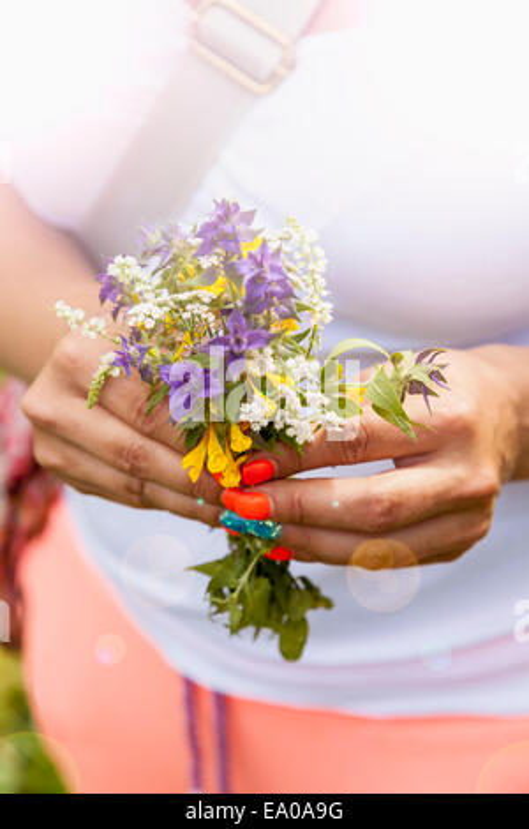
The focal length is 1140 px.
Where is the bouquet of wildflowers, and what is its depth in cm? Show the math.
Location: (244, 381)
Opposite edges: (205, 219), (300, 653)
Span in pixels = √((300 − 205)² + (653 − 219)²) = 444 px
Physical span ≈ 16.2 cm
Depth = focal length × physical span ÷ span in pixels = 1140 × 16.2 ÷ 444 = 41.6 cm
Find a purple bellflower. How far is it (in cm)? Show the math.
Location: (267, 283)
Opposite edges: (254, 251), (281, 316)
Span in pixels = √((281 − 254)² + (316 − 251)²) = 70 px
Physical span ≈ 2.5 cm
Depth = focal length × physical span ÷ span in pixels = 1140 × 2.5 ÷ 70 = 40.7 cm
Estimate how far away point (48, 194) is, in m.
0.55
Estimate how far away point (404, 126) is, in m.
0.49
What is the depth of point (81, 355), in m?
0.50
